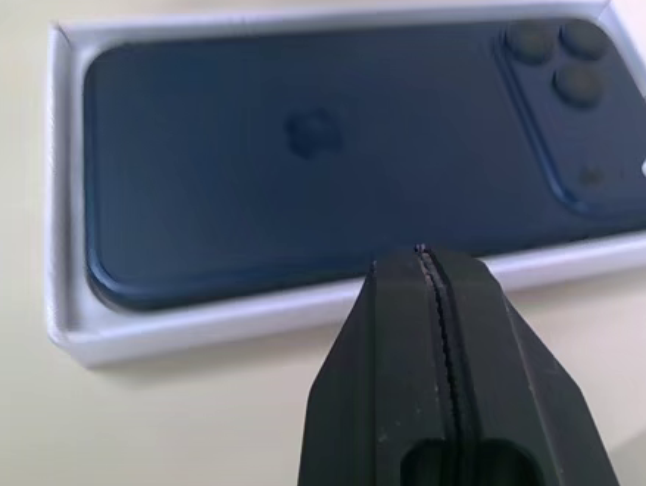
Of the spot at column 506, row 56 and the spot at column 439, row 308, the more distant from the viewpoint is the spot at column 506, row 56.
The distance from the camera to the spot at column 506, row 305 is 7.3 centimeters.
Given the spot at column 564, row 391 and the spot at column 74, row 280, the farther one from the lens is the spot at column 74, row 280.
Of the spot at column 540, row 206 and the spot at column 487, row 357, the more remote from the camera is the spot at column 540, row 206.
